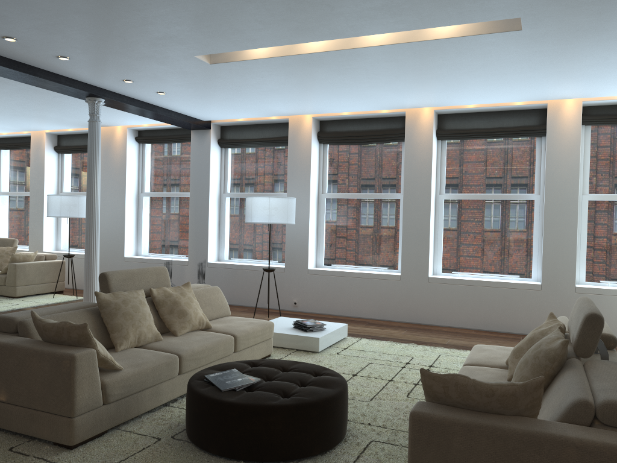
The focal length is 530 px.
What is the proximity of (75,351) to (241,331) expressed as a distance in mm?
1910

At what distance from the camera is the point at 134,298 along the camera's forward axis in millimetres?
4293

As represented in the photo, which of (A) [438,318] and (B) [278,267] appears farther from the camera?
(B) [278,267]

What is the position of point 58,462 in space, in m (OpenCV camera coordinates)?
(-1.40, 1.29, 2.98)

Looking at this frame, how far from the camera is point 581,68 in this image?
5316 millimetres

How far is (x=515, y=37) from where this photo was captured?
4.51m

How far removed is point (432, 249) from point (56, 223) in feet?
24.6

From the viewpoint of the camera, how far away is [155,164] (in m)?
9.83

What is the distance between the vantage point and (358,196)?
8.22m

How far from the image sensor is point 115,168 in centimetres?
972

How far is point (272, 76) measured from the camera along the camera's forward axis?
591 centimetres

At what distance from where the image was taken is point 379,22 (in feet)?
13.9

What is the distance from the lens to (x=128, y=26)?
14.7ft

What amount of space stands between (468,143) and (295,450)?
5710mm

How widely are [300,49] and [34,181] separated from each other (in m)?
7.65

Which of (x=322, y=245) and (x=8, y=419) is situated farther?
(x=322, y=245)

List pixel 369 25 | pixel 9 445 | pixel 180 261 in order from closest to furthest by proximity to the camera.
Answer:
pixel 9 445 → pixel 369 25 → pixel 180 261

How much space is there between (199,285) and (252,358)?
1048mm

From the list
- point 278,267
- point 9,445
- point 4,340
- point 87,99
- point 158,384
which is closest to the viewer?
point 9,445

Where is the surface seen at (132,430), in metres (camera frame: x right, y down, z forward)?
(-1.13, 1.28, 3.45)

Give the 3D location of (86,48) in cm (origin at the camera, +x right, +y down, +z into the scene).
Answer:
(-213, -175, 512)

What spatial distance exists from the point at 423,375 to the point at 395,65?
12.5 feet
